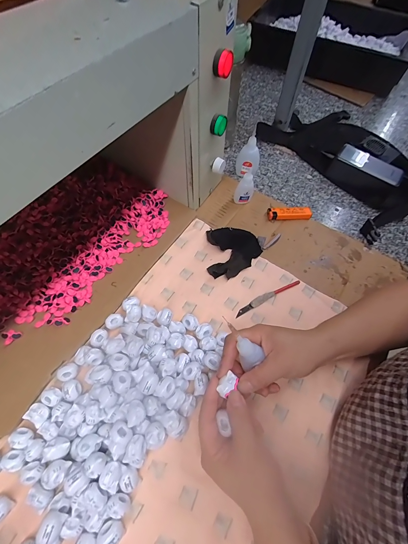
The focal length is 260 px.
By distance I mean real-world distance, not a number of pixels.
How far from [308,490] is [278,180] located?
499 mm

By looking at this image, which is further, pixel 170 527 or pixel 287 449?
pixel 287 449

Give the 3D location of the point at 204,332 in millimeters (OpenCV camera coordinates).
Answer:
(0, 85, 362)

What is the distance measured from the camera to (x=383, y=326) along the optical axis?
0.317 metres

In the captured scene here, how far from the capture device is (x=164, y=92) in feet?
0.875

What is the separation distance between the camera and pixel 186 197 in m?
0.450

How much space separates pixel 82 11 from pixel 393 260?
53.2cm

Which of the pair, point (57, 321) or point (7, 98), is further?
point (57, 321)

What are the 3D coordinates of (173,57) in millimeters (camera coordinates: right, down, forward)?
(-30, -211, 255)

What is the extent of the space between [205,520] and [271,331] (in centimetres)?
21.2

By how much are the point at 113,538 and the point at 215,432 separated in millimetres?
147

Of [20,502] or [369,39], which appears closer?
[20,502]

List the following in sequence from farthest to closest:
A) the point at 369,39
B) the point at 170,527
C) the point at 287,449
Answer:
the point at 369,39, the point at 287,449, the point at 170,527

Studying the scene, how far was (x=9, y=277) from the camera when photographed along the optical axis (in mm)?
380

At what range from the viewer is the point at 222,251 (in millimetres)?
442

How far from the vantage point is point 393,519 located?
210 millimetres

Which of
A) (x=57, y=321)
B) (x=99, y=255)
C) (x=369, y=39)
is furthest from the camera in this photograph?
(x=369, y=39)

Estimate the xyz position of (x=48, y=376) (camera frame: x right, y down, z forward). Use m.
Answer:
(-0.198, 0.133, 0.329)

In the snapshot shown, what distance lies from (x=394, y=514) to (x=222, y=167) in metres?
0.451

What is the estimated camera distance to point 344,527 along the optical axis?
259 millimetres

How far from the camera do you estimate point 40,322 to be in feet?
1.175

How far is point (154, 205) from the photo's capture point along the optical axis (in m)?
0.452

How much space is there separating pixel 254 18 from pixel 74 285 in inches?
32.01
